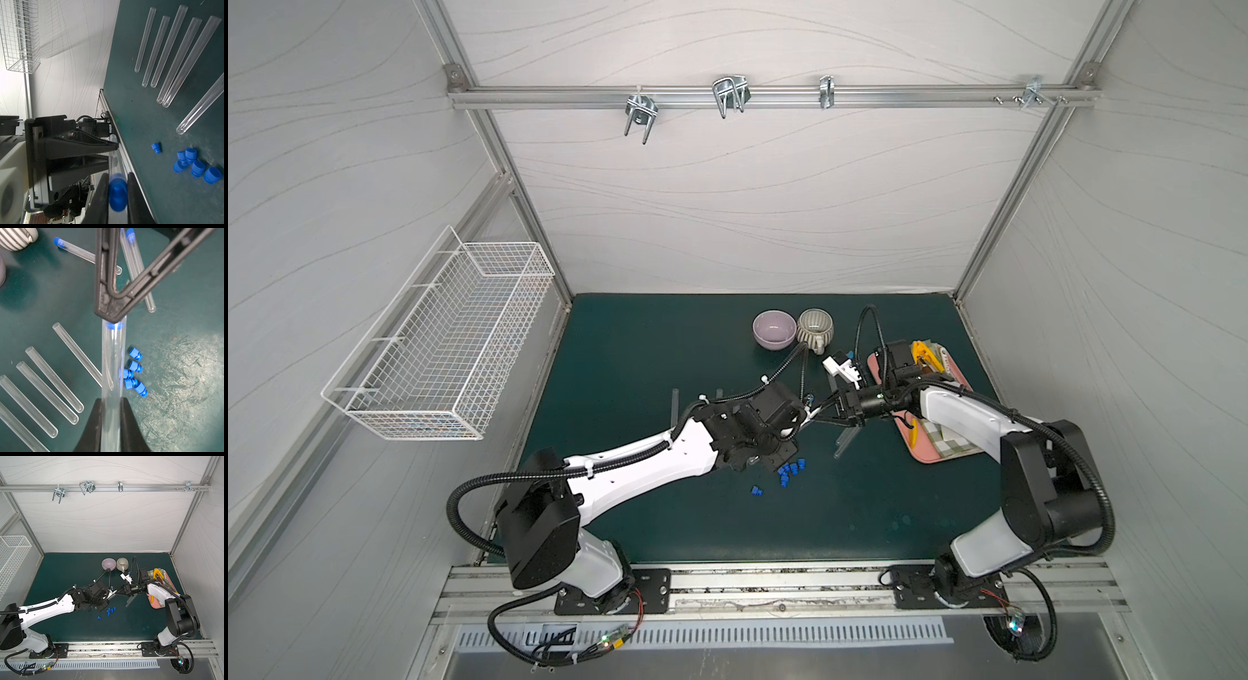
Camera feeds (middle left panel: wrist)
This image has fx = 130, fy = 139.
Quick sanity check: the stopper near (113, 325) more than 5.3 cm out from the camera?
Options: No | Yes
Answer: Yes
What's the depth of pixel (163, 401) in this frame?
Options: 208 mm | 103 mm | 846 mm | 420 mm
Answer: 208 mm
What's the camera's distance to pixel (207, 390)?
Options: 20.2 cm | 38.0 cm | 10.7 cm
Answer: 20.2 cm
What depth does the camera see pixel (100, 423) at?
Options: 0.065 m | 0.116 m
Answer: 0.065 m
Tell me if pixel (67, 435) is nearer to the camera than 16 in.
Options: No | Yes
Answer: Yes
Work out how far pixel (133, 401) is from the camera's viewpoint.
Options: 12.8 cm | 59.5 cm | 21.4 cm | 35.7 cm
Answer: 21.4 cm
